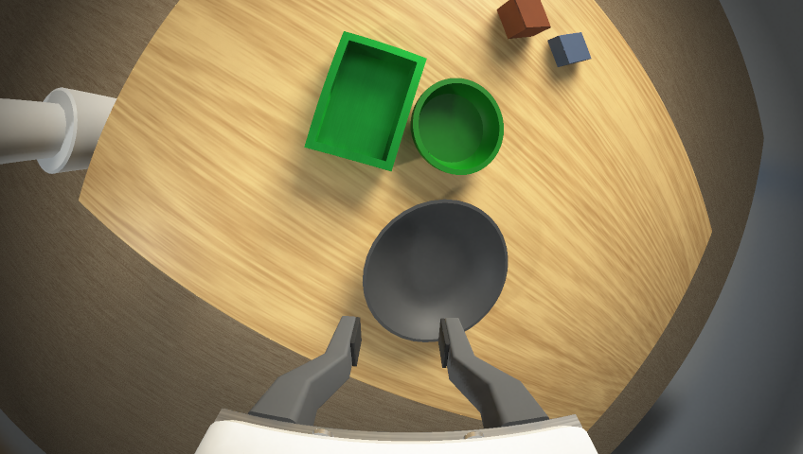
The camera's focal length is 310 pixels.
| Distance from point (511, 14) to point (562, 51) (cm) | 7.0 |
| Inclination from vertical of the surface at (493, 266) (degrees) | 40 |
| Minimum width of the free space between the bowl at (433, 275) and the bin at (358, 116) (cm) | 3.2 |
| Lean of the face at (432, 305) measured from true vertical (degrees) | 66 |
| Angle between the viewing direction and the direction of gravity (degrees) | 18 |
